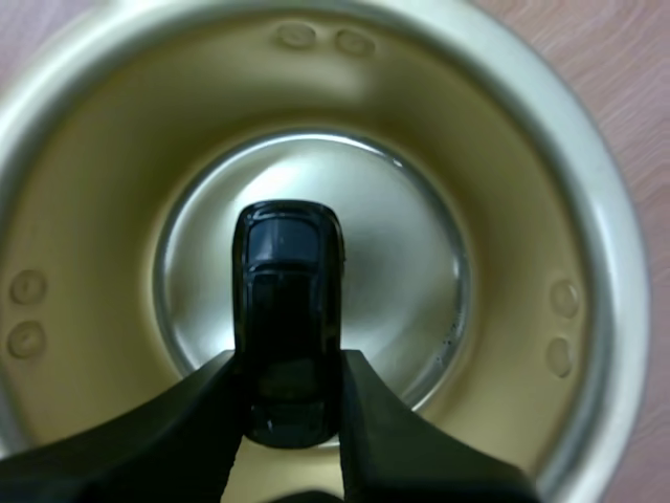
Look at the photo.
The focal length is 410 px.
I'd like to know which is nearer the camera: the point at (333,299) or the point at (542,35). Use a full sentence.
In the comparison between the point at (333,299) and the point at (542,35), the closer to the camera is the point at (333,299).
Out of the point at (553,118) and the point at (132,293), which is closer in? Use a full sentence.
In this photo, of the point at (553,118) and the point at (132,293), the one closer to the camera is the point at (553,118).
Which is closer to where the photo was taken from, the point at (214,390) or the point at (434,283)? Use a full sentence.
Measured from the camera, the closer of the point at (214,390) and the point at (434,283) is the point at (214,390).
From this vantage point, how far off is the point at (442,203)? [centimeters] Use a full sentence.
Measured from the camera, the point at (442,203) is 14.9cm away.
